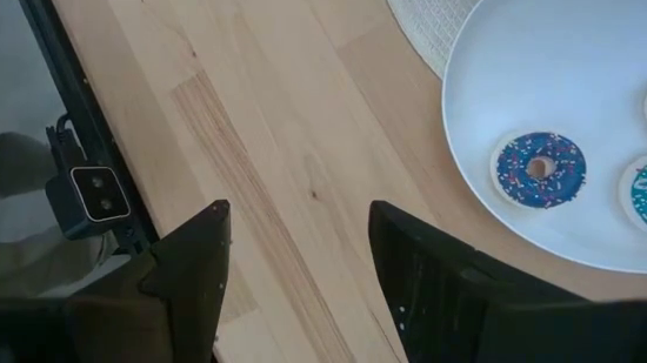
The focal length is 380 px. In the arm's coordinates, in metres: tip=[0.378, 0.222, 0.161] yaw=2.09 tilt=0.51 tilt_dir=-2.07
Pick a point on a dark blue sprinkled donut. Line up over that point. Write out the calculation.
Dark blue sprinkled donut: pixel (542, 193)
Where the gripper would land: (352, 191)
Offset right in the image ≈ 0.111 m
Offset up in the image ≈ 0.001 m
Image right, in the arm's axes = (cos(yaw), sin(yaw)) = (cos(2.09), sin(2.09)) = (-0.496, 0.868)
Image up, in the arm's axes = (-sin(yaw), cos(yaw)) = (-0.868, -0.496)
Move = offset right · image right + offset up · image up = 0.111 · (-0.496, 0.868) + 0.001 · (-0.868, -0.496) = (-0.056, 0.096) m
New position = tip + move = (0.378, 0.222) + (-0.056, 0.096) = (0.322, 0.318) m
Length of the move = √((-0.056)² + 0.096²) = 0.111 m
Lined up to begin with (within 0.02 m)? 0.111 ≥ 0.02, so no
